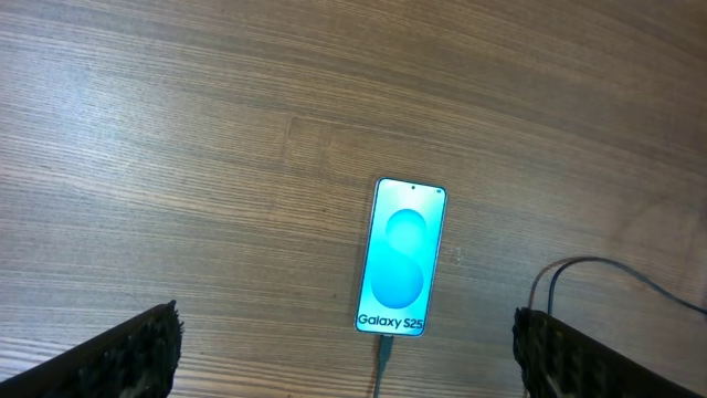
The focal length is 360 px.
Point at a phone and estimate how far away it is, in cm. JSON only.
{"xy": [409, 202], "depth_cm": 33.8}
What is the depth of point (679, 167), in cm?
41.5
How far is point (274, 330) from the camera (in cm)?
32.6
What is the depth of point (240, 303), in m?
0.319
